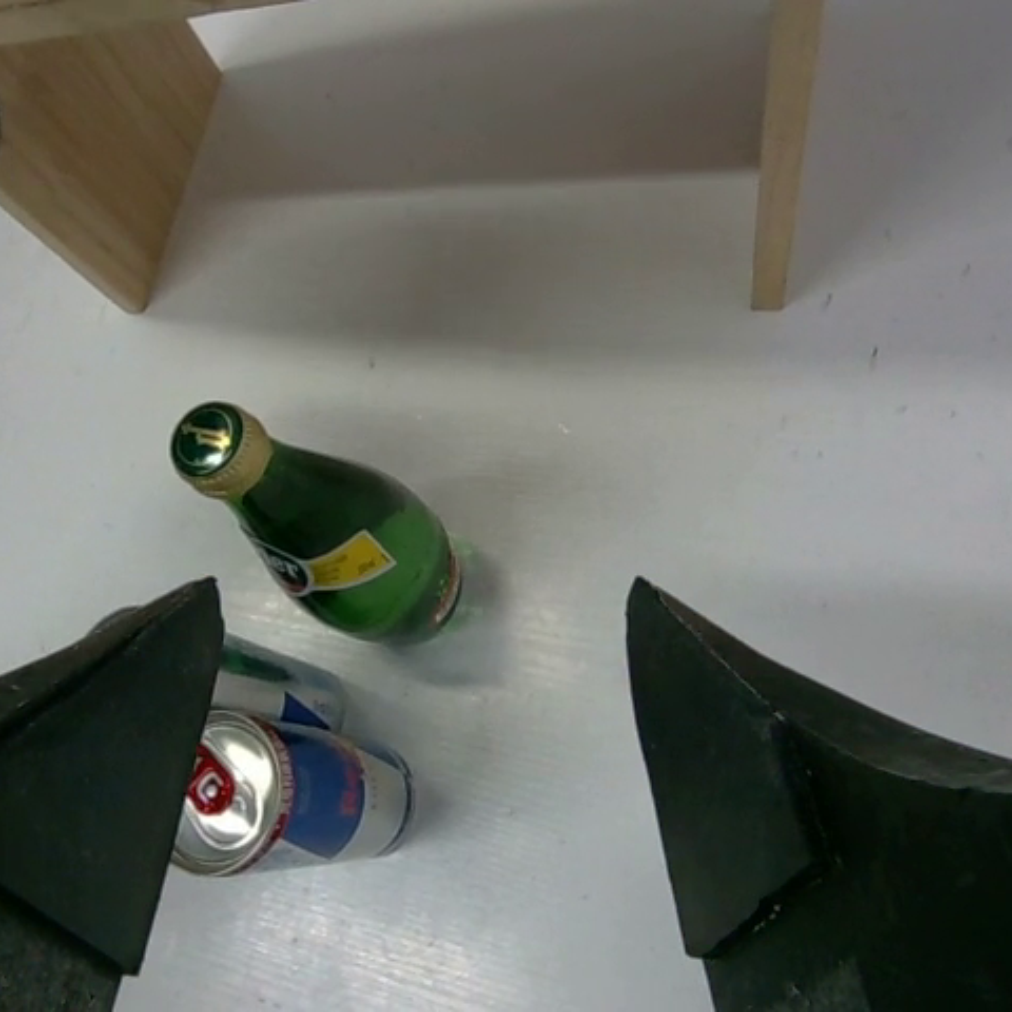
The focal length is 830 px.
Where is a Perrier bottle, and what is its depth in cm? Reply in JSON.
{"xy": [351, 542], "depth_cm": 29.9}
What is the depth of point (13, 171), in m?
0.43
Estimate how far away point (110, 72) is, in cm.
48.4
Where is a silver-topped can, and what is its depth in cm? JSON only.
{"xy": [285, 795], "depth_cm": 26.5}
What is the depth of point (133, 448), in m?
0.50
